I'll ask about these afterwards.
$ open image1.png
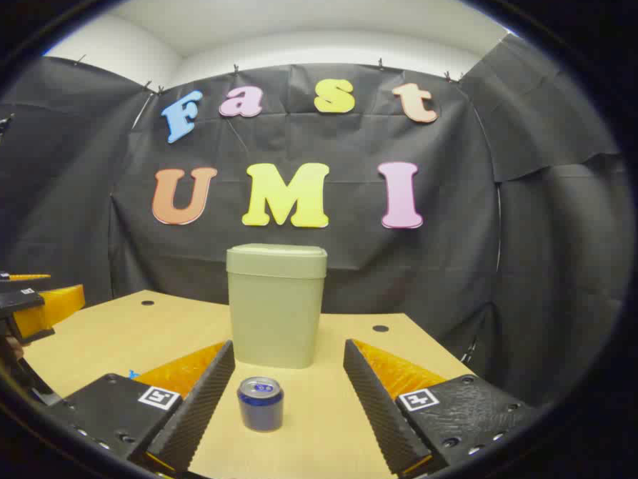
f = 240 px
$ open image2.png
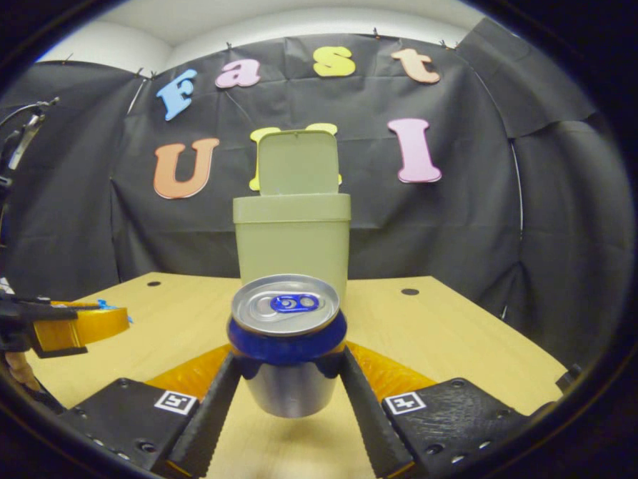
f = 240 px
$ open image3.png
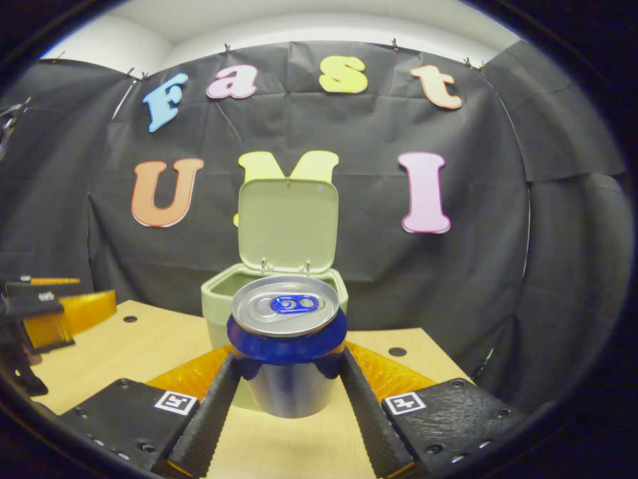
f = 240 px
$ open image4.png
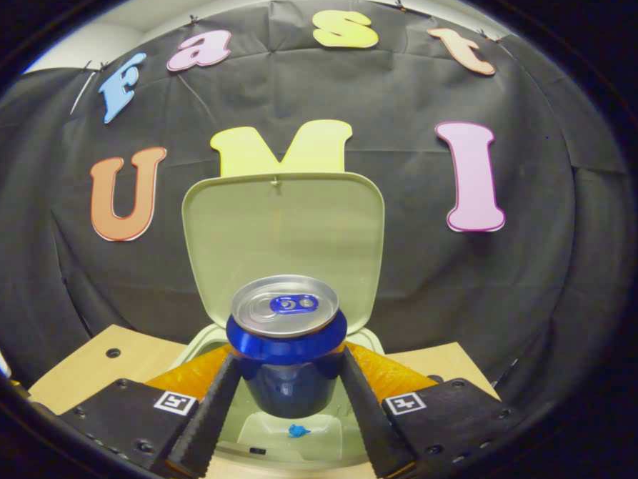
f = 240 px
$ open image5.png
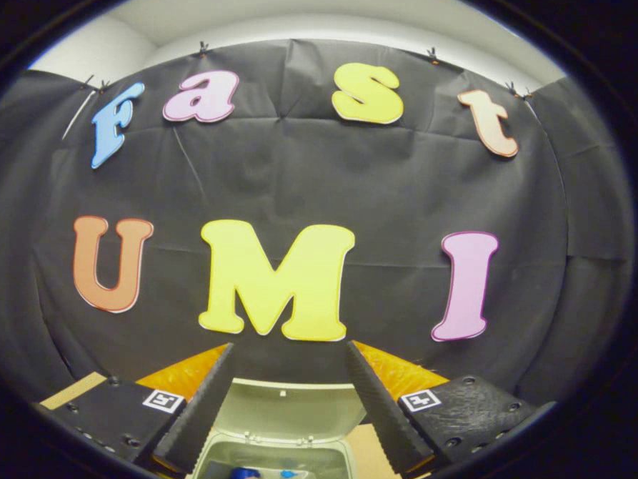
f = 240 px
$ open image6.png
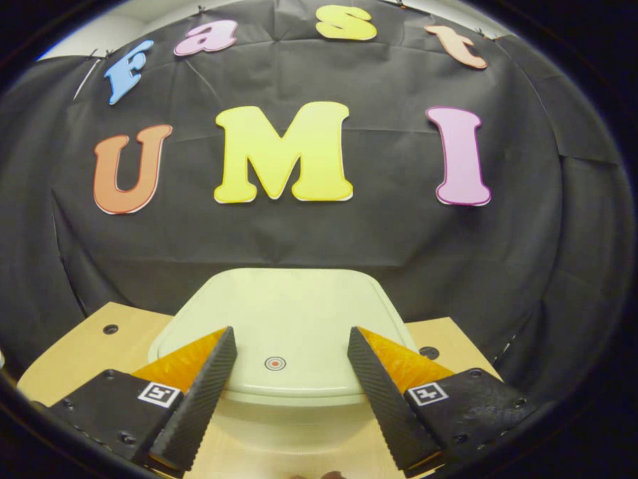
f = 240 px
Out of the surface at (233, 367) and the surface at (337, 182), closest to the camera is the surface at (233, 367).
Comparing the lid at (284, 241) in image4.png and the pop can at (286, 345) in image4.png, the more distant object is the lid.
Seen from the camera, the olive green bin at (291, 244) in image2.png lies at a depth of 36.4 centimeters.
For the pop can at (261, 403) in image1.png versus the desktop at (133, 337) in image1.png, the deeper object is the desktop.
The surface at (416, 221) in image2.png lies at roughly 77.6 centimeters from the camera.
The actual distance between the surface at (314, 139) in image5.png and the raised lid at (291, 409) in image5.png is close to 78.2 centimeters.
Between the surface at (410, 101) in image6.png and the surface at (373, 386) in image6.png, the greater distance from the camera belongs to the surface at (410, 101) in image6.png.
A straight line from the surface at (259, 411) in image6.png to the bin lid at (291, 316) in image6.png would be 10.2 centimeters long.
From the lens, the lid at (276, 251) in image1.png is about 42.3 centimeters away.
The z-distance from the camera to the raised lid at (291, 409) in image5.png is 43.6 centimeters.
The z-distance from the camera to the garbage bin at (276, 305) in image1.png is 42.4 centimeters.
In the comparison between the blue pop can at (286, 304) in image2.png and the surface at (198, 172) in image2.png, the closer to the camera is the blue pop can at (286, 304) in image2.png.
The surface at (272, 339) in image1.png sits 43.1 centimeters from the camera.
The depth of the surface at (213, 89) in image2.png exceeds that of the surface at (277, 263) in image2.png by 41.3 centimeters.
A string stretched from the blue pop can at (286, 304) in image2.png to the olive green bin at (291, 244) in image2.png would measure 25.6 centimeters.
